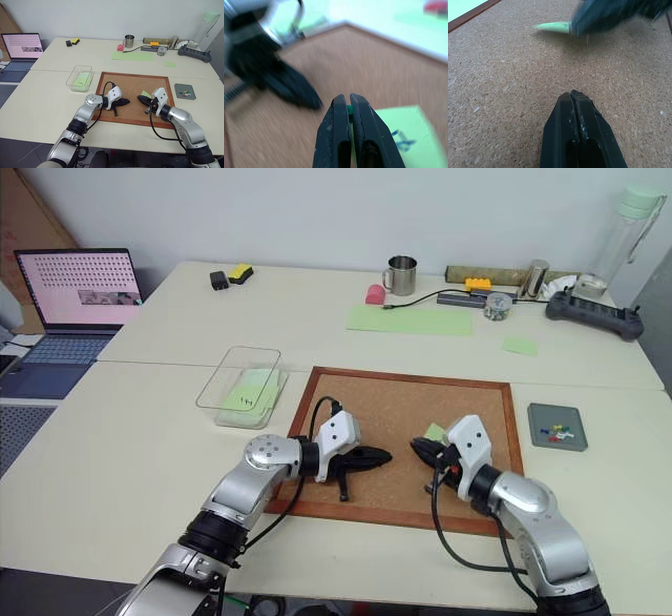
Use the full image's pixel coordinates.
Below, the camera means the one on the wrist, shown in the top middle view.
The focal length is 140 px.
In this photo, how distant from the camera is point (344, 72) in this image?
0.668 ft

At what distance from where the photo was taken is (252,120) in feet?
0.493

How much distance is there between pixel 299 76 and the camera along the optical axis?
16.6 centimetres

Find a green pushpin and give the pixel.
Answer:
(350,110)

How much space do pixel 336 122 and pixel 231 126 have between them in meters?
0.139

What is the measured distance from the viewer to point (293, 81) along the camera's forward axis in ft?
0.515

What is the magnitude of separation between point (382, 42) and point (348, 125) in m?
0.243

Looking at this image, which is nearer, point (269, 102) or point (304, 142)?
point (304, 142)

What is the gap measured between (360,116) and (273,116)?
0.116m

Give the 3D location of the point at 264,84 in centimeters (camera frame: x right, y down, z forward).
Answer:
(-8.5, 0.0, 16.9)

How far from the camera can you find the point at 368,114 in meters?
0.071

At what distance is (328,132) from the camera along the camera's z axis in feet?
0.212

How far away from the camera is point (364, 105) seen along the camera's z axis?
79 mm

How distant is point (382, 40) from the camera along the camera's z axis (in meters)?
0.273

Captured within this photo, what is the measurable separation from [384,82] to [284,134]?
13.7cm

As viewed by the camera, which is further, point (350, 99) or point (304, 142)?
point (304, 142)

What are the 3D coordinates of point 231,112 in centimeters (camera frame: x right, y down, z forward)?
(-12.0, 3.3, 16.0)

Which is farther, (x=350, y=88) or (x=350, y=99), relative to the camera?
(x=350, y=88)
